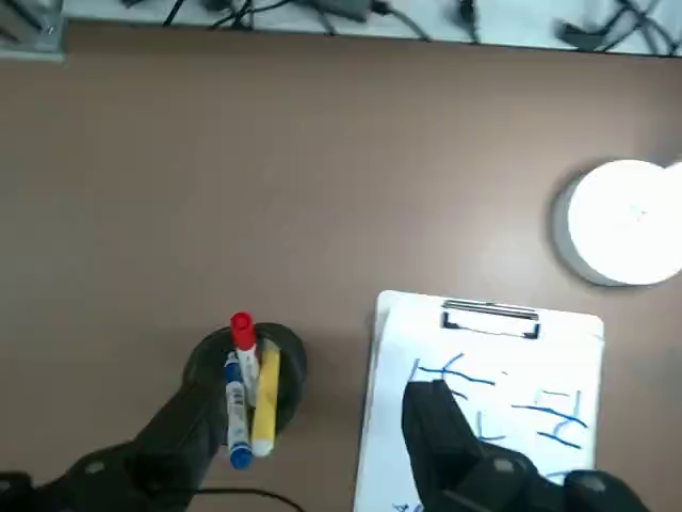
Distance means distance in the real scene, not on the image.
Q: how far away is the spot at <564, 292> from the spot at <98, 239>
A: Approx. 47.0cm
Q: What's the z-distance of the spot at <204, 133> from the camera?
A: Approx. 42.4cm
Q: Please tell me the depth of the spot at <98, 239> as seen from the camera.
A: Approx. 41.4cm
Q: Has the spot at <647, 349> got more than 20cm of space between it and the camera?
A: Yes
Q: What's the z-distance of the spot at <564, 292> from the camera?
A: Approx. 40.6cm
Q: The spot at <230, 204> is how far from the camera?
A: Approx. 41.7cm
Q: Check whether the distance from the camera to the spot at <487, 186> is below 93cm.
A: Yes
